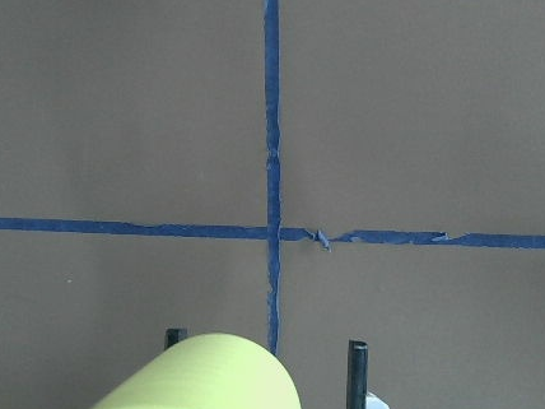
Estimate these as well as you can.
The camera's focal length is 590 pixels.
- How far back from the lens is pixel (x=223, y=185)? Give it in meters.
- Close to 0.468 m.
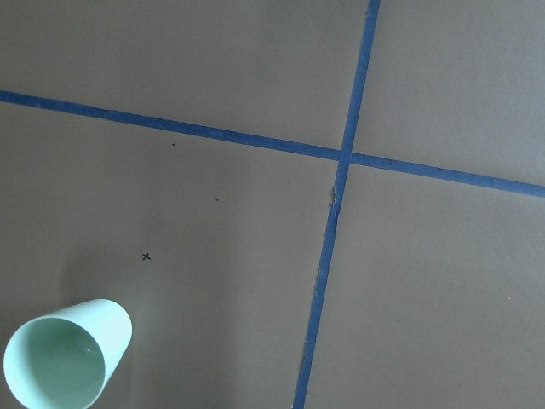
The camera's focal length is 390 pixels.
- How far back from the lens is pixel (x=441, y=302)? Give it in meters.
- Close to 0.367 m.
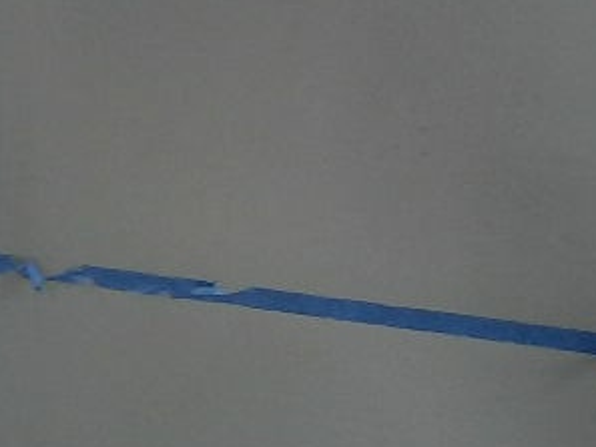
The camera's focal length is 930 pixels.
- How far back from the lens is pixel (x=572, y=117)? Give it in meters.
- Close to 0.377 m.
